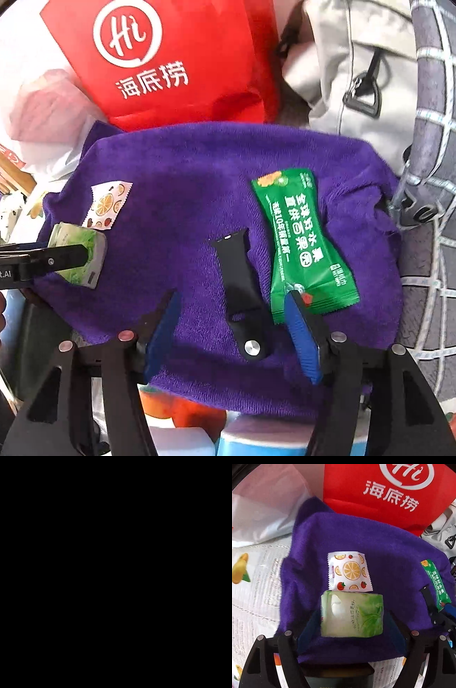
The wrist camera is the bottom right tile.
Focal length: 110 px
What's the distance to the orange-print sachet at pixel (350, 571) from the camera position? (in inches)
6.0 in
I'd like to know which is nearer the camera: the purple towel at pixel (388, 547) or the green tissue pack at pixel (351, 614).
the green tissue pack
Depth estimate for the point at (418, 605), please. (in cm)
15.6 cm
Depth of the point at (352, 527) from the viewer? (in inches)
6.3 in
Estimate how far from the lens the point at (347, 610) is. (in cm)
10.9 cm
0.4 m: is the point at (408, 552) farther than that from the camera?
nope
